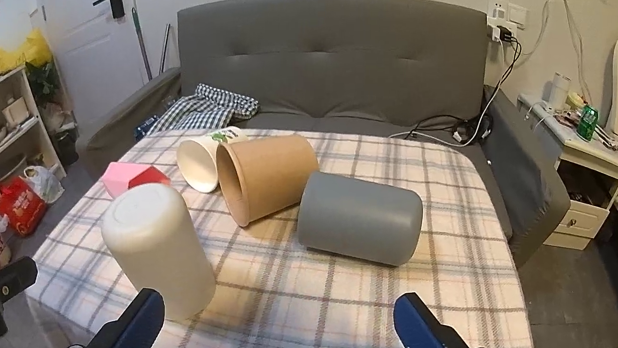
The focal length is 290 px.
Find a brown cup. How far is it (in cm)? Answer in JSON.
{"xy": [263, 176], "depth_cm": 26.4}
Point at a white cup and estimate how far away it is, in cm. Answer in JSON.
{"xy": [195, 154], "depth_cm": 33.8}
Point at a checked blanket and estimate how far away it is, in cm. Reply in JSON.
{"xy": [294, 336], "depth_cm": 21.3}
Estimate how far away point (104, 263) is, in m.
0.281
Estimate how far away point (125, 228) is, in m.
0.174
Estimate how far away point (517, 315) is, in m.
0.188
